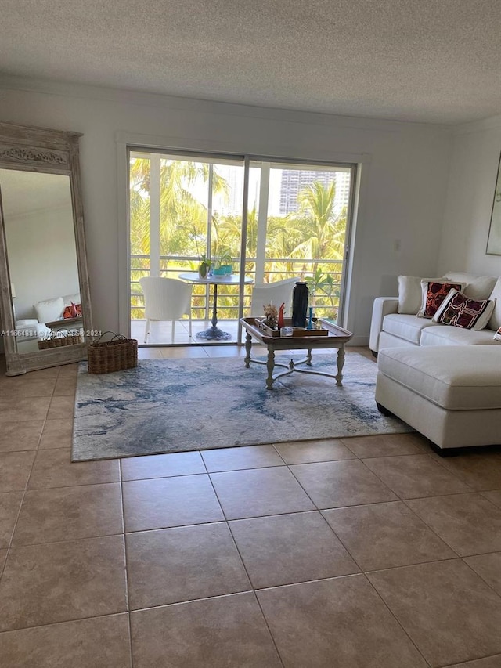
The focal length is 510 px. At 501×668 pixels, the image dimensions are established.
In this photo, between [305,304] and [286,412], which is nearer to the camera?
[286,412]

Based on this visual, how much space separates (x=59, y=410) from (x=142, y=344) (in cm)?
194

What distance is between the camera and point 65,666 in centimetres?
149

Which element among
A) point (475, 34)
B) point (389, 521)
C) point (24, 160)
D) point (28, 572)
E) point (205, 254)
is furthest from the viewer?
point (205, 254)

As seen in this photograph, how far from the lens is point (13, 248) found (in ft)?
13.6

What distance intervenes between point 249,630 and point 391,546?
76 centimetres

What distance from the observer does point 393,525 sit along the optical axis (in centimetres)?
227

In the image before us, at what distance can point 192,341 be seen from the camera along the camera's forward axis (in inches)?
219

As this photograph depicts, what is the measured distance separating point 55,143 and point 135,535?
355 cm

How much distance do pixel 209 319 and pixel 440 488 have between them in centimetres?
389

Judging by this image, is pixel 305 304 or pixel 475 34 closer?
pixel 475 34

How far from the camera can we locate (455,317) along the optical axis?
4480mm

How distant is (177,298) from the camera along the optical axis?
207 inches

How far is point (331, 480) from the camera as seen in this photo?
266 centimetres

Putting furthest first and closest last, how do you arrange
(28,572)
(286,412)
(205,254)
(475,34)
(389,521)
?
(205,254) → (286,412) → (475,34) → (389,521) → (28,572)

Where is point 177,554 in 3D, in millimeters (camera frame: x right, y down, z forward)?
(-292, 879, 2018)

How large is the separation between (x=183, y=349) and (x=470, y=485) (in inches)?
128

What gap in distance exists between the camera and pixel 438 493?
2.56 meters

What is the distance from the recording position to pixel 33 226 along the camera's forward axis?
427 centimetres

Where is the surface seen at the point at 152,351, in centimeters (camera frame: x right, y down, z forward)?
(-100, 17, 514)

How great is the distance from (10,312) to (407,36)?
3.48m

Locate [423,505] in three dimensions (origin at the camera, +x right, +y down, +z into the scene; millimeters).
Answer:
(839, 830, 2451)
